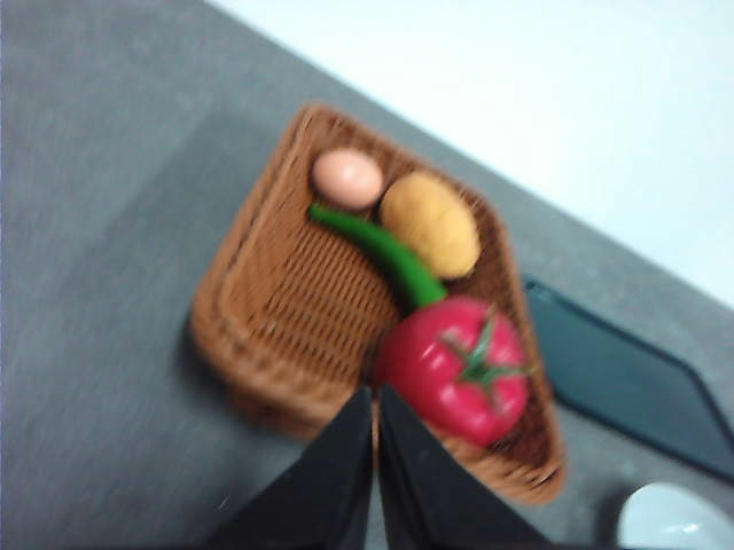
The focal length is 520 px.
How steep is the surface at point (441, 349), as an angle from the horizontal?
28°

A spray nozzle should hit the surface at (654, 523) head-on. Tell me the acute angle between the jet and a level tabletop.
73°

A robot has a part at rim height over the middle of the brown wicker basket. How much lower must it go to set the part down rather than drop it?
5.5 centimeters

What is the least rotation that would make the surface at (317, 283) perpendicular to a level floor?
89°

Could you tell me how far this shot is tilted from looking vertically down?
57°

